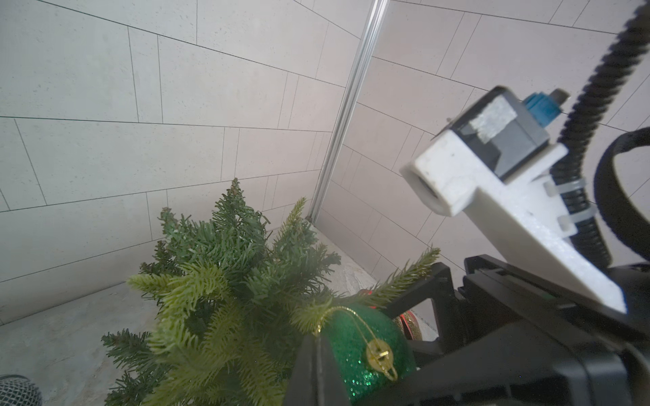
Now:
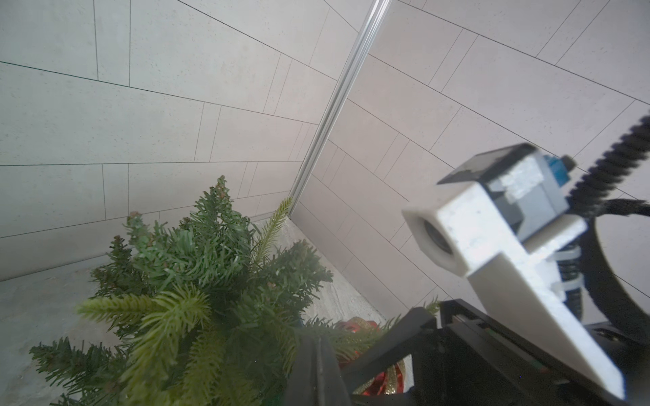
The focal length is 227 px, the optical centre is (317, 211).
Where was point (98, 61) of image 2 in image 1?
[137, 106]
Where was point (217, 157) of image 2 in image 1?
[241, 174]
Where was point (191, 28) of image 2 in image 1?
[208, 65]
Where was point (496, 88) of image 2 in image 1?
[508, 63]
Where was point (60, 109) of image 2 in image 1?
[112, 150]
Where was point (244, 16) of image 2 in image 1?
[251, 46]
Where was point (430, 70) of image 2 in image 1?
[435, 59]
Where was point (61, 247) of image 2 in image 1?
[119, 267]
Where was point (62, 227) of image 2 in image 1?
[119, 250]
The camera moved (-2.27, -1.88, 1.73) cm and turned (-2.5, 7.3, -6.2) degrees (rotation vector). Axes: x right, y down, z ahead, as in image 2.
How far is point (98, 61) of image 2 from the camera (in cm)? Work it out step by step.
Same point in image 1: (137, 106)
Lens distortion: small, but non-square pixels can throw off triangulation
Depth ≈ 31.0 cm
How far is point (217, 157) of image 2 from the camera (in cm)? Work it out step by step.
Same point in image 1: (241, 174)
Lens distortion: small
Without the rotation = (241, 174) rotated by (2.5, -7.3, 6.2) degrees = (212, 151)
Parallax in y = 151 - 157 = -6 px, too small to triangulate
Depth ≈ 53.7 cm
